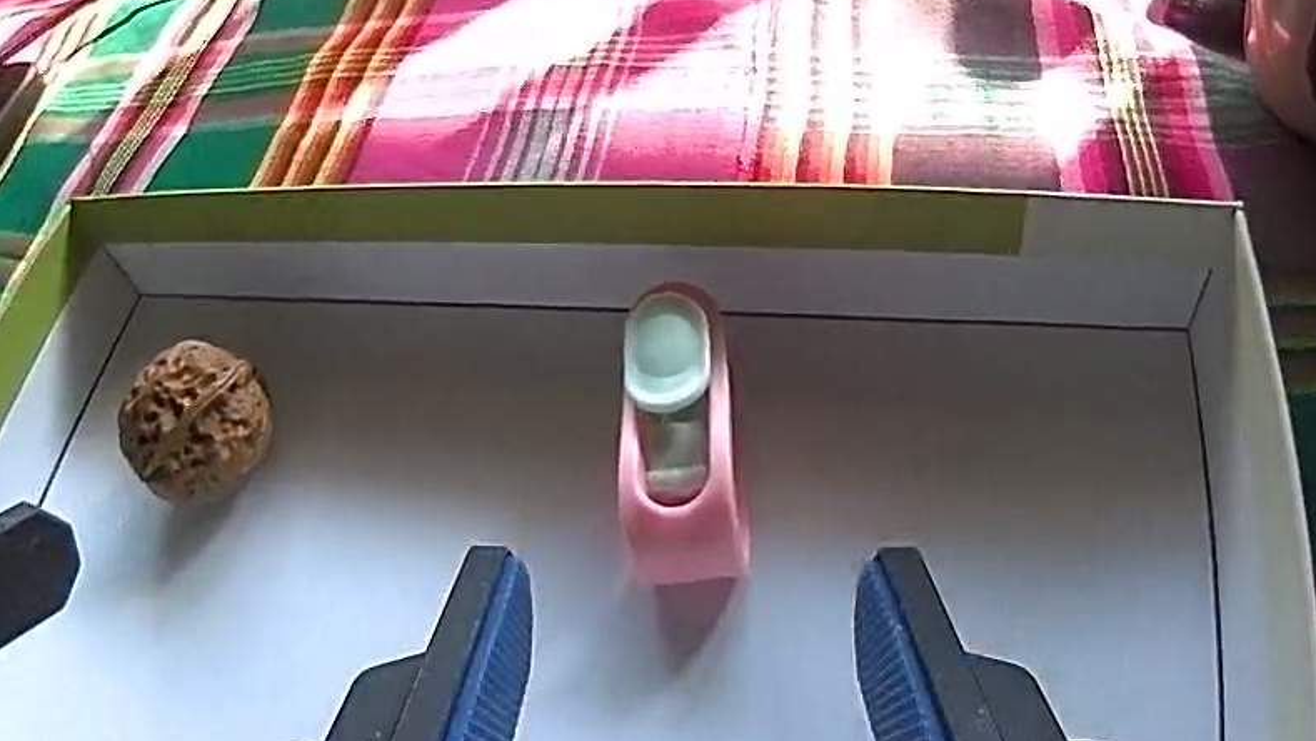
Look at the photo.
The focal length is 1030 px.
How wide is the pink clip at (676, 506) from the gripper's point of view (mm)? Roughly 18 mm.
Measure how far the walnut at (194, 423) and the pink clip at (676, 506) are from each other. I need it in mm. Roughly 93 mm.
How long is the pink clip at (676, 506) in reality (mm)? Roughly 50 mm.
